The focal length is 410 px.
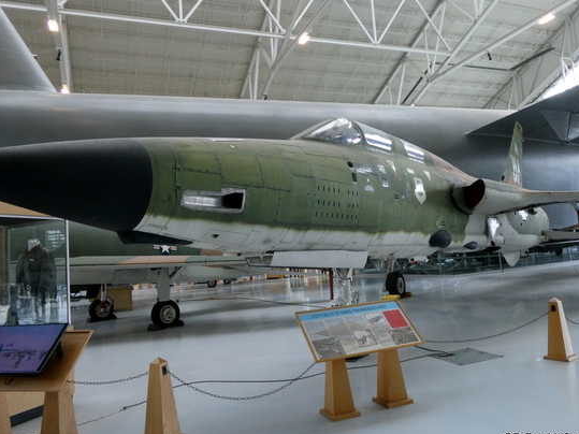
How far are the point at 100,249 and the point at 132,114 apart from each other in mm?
3183

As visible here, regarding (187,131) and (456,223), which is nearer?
(456,223)

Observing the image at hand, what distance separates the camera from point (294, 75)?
23.2m

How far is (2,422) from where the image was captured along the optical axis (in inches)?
125

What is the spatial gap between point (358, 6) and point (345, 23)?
91 cm

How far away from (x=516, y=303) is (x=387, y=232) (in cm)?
551

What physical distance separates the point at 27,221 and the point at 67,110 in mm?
4943

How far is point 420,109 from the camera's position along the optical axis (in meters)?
11.4

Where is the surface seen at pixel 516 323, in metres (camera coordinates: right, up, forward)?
(3.55, -1.68, 6.47)

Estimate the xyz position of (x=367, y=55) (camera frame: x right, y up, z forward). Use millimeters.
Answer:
(4410, 9099, 23096)

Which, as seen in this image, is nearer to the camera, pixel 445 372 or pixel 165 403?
pixel 165 403

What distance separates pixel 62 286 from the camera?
15.1 feet

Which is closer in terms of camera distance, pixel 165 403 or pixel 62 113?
pixel 165 403

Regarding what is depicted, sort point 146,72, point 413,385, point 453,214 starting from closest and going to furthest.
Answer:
point 413,385 < point 453,214 < point 146,72

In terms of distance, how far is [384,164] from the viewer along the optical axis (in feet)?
16.3

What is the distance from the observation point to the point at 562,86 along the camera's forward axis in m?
26.3

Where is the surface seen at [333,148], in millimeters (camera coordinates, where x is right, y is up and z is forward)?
(488, 757, 4554)

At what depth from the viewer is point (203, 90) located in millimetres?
23529

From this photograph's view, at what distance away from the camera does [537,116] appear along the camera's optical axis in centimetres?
1041

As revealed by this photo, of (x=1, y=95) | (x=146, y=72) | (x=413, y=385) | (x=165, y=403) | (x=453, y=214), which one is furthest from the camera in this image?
(x=146, y=72)

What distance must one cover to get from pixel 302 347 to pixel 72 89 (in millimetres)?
21407

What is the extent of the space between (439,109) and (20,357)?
37.8 feet

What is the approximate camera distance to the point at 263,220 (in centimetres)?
355
